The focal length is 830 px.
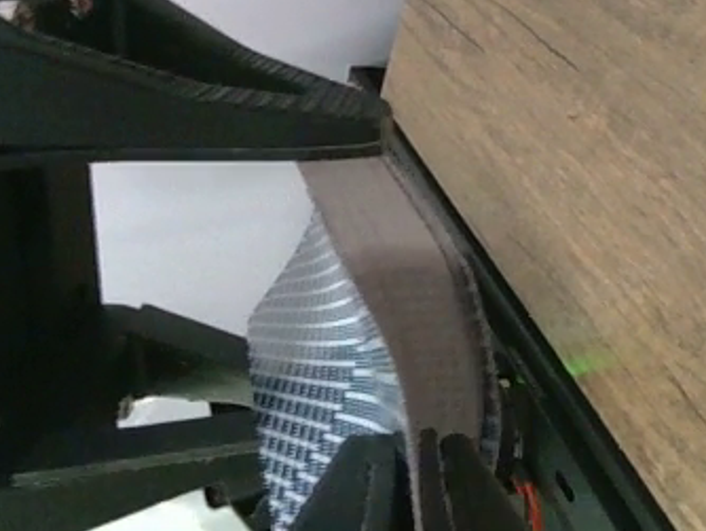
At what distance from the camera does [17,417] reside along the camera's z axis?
17.2 centimetres

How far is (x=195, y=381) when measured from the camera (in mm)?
189

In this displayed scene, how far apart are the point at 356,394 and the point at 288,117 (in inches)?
1.77

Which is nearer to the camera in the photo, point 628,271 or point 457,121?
point 628,271

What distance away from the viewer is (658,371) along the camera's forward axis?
328 millimetres

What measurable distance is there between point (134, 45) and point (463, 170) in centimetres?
32.5

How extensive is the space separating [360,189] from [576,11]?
10.94 inches

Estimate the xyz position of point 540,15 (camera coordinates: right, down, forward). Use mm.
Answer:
(91, -121, 387)

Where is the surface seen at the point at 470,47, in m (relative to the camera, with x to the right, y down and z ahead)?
(0.066, -0.122, 0.450)

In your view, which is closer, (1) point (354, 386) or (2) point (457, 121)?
(1) point (354, 386)

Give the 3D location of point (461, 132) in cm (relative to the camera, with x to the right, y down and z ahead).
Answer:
(6.3, -7.7, 46.7)

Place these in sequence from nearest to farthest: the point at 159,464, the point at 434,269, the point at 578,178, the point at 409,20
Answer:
the point at 434,269 < the point at 159,464 < the point at 578,178 < the point at 409,20

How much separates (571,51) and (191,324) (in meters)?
0.243

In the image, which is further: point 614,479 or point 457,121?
point 457,121

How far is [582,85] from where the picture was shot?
1.183 ft

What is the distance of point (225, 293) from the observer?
2.425 feet

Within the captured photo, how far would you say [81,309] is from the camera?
194 millimetres

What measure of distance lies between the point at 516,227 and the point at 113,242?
0.370 meters

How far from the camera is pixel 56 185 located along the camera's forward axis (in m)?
0.171

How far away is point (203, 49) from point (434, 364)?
0.267 feet

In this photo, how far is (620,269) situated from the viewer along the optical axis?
34.5 centimetres

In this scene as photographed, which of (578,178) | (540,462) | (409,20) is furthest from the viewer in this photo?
(409,20)

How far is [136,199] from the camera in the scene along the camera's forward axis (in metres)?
0.647
